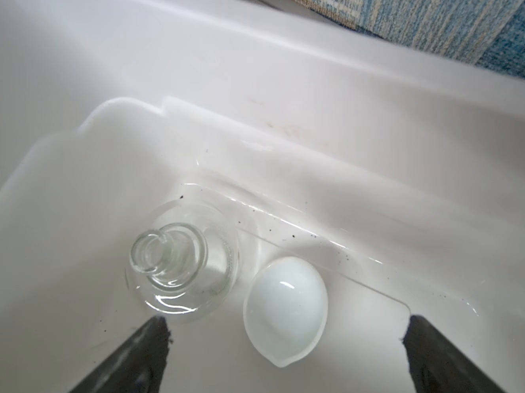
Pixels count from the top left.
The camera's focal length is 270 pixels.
the small white bowl at pixel (287,297), width
[a] 4 cm
[b] 7 cm
[c] 14 cm
-> b
What's the depth of the small white bowl at pixel (287,297) in this frame?
[a] 21 cm
[b] 41 cm
[c] 6 cm
[d] 11 cm
-> a
